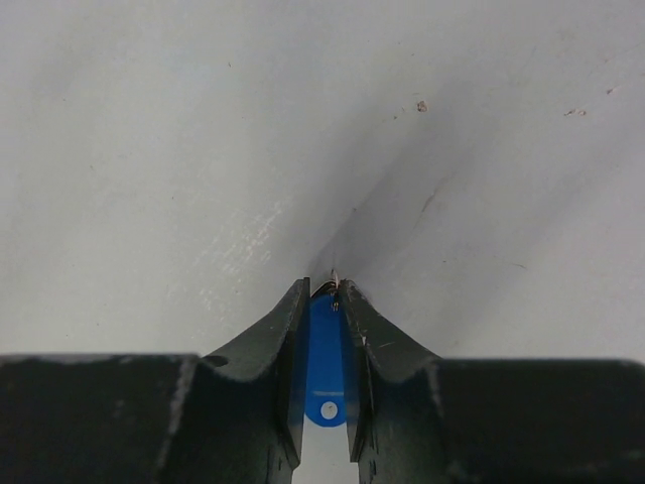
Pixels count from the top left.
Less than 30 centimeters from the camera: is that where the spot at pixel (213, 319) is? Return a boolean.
true
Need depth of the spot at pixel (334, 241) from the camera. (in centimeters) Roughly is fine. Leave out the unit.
15
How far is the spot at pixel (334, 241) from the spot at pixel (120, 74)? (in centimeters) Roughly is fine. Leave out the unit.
10
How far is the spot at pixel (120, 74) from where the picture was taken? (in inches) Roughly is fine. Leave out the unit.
6
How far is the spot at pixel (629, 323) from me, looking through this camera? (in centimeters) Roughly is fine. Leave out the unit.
16
